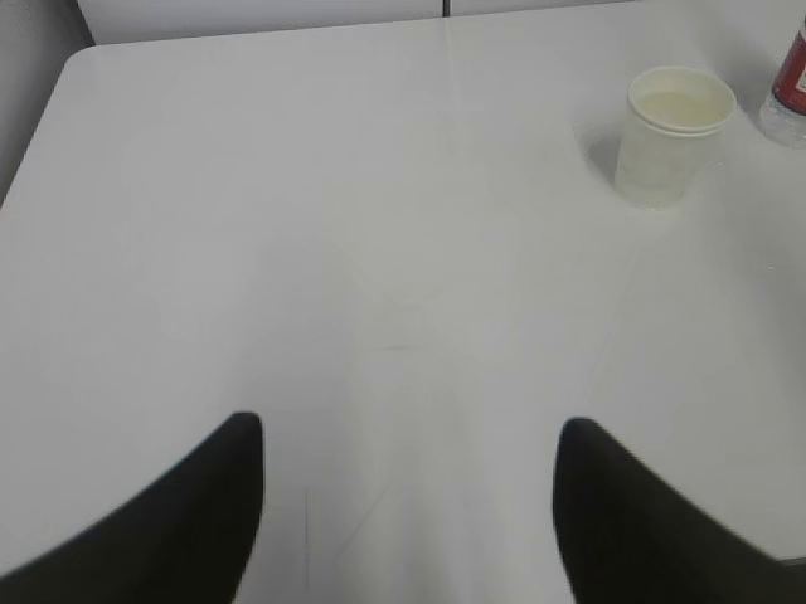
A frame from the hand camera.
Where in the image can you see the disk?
Not in this picture.
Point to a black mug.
Not in frame.
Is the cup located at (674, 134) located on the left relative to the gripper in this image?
No.
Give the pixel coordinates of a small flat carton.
No small flat carton in view.
